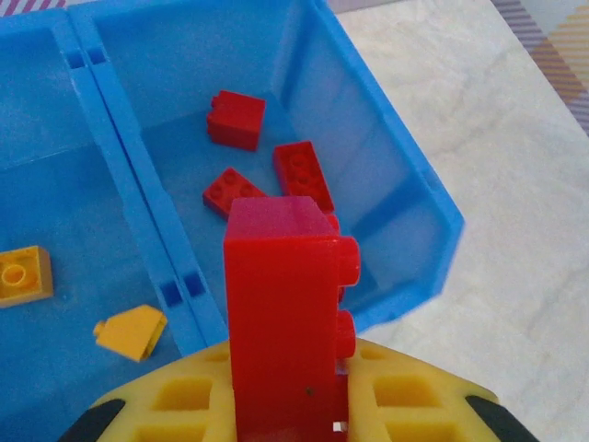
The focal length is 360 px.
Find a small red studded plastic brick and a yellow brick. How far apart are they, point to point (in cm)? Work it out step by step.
Small red studded plastic brick: pixel (230, 186), depth ~ 27.6 cm
Yellow brick: pixel (25, 267), depth ~ 23.0 cm
Gap in the image plane ~ 13.7 cm
Depth gap = 27.6 - 23.0 = 4.6 cm
Straight-line distance = sqrt(gap in the image plane**2 + depth gap**2) = sqrt(13.7**2 + 4.6**2) = 14.5 cm
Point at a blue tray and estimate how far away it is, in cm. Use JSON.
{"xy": [164, 55], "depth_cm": 24.1}
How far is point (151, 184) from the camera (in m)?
0.174
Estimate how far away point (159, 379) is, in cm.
6.8
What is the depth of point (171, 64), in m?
0.251
